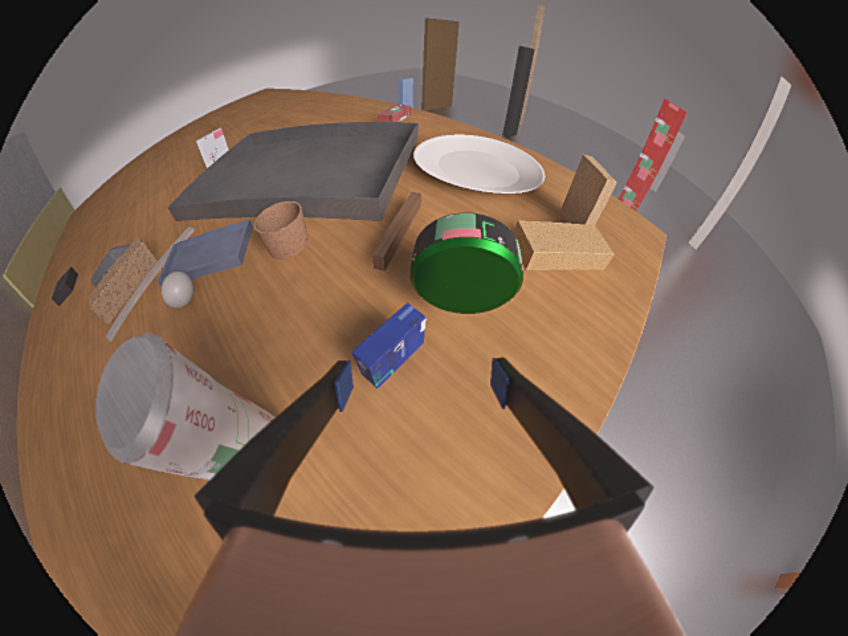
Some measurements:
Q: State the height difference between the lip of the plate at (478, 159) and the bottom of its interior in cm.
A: approximately 1.5 cm
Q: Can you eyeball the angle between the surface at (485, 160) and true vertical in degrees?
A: approximately 90°
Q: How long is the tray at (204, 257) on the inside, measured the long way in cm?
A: approximately 11.9 cm
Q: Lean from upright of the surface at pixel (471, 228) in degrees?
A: approximately 85°
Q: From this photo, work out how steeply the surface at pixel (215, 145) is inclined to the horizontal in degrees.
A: approximately 90°
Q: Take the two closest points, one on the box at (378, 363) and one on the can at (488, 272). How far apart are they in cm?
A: approximately 2.0 cm
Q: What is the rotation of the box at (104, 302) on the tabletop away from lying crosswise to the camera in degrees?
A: approximately 63°
